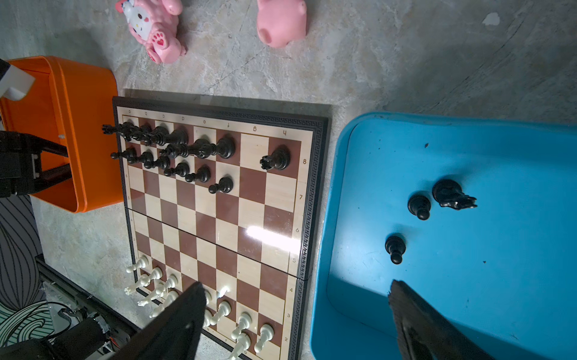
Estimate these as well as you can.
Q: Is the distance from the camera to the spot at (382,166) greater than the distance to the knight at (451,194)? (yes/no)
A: Yes
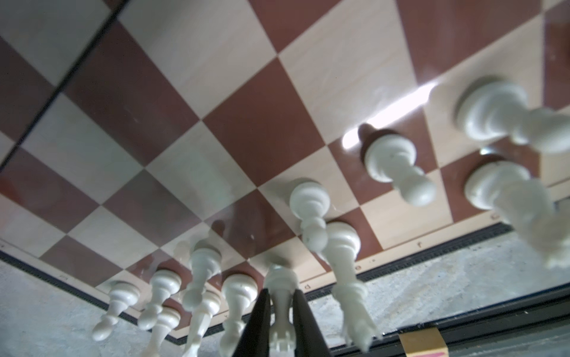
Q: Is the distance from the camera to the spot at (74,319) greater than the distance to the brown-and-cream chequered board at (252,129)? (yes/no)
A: Yes
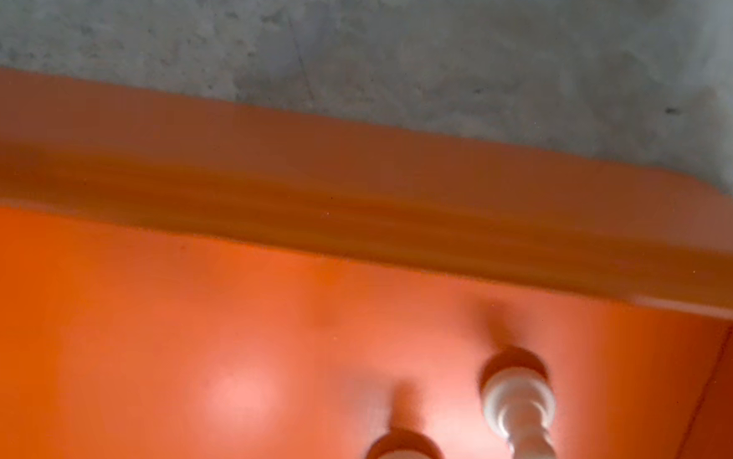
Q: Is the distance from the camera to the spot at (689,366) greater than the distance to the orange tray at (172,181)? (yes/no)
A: Yes
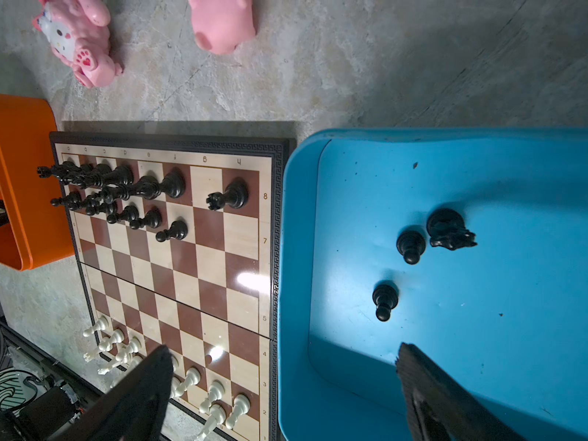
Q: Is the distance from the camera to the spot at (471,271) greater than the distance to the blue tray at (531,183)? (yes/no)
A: Yes
